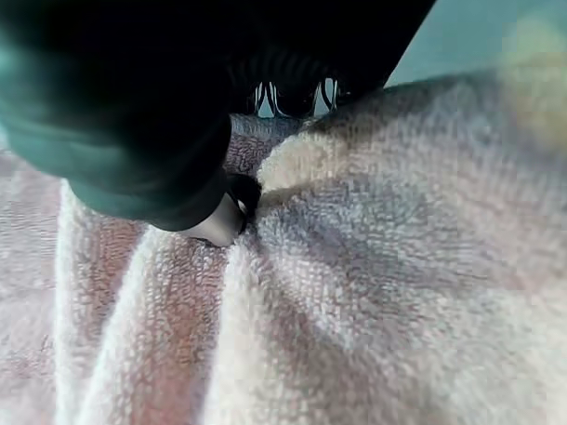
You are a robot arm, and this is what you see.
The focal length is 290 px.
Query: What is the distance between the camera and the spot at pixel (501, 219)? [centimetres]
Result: About 10.0 centimetres
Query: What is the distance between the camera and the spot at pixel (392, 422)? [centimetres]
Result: About 8.1 centimetres
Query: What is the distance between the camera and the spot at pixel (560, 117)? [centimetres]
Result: About 10.5 centimetres
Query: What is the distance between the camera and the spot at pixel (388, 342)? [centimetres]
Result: About 9.1 centimetres
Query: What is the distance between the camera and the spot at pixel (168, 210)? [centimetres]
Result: About 7.2 centimetres
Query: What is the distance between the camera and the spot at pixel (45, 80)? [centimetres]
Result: About 4.0 centimetres
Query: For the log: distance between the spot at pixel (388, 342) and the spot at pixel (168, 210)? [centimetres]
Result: About 7.7 centimetres
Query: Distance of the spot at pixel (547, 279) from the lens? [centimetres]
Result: About 9.0 centimetres
